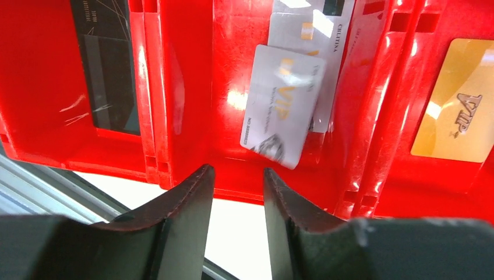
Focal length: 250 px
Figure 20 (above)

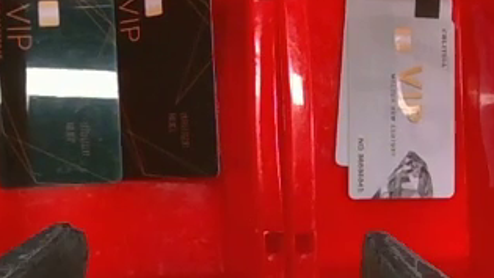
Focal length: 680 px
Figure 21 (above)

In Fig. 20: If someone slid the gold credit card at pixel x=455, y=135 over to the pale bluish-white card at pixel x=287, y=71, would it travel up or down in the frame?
Up.

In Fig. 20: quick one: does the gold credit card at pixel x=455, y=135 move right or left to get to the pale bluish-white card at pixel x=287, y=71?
Left.

